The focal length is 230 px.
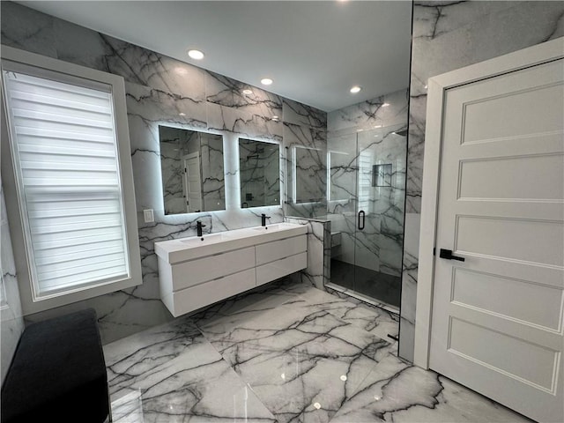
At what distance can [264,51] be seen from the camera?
7.41 ft

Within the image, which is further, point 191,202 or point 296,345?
point 191,202

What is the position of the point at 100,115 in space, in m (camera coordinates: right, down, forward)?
(-1.58, -0.83, 2.01)

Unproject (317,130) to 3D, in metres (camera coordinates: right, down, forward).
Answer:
(0.62, -1.41, 4.02)

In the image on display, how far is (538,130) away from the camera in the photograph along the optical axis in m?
1.25

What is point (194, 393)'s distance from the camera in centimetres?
162

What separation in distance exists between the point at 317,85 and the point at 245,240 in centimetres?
222

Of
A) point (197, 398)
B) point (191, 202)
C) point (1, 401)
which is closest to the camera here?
point (1, 401)

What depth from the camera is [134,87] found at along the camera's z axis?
217cm

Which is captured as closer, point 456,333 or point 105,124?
point 456,333

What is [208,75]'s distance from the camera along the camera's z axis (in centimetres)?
263

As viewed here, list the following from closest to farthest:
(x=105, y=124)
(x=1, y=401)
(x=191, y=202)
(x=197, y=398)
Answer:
(x=1, y=401) < (x=197, y=398) < (x=105, y=124) < (x=191, y=202)

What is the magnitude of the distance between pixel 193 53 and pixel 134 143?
107 cm

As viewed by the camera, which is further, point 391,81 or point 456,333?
point 391,81

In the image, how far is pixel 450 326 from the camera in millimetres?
1649

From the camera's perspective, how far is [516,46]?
1.28m

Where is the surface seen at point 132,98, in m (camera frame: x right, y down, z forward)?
(-1.41, -1.07, 2.17)

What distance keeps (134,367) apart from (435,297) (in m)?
2.42

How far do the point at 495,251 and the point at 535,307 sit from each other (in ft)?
1.13

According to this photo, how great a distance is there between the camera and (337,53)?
7.57 ft

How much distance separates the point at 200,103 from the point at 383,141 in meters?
2.58

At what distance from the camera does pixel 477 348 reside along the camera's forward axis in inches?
61.0

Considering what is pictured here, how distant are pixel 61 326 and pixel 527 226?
10.1 ft
